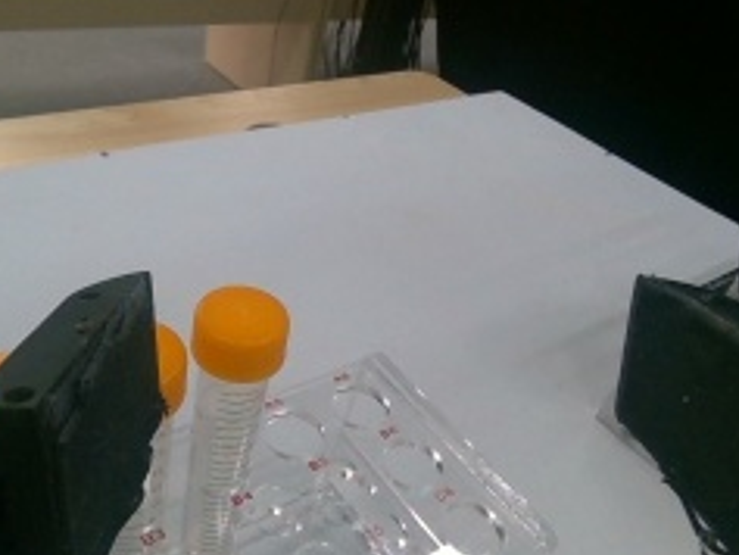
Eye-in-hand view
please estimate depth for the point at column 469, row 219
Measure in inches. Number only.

18.0

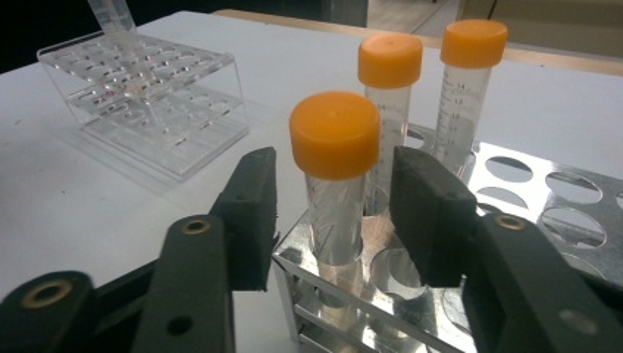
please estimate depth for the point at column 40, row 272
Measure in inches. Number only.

7.5

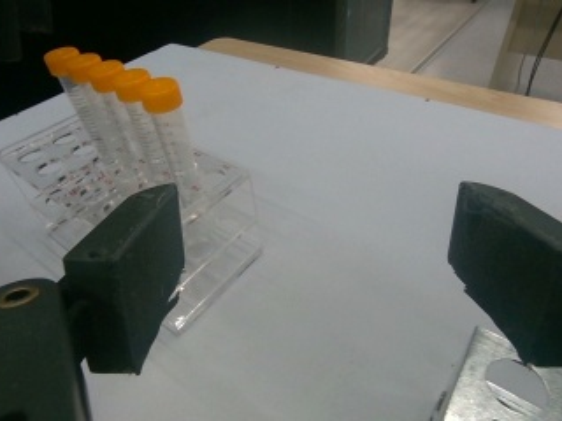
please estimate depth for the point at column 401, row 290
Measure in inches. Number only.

9.4

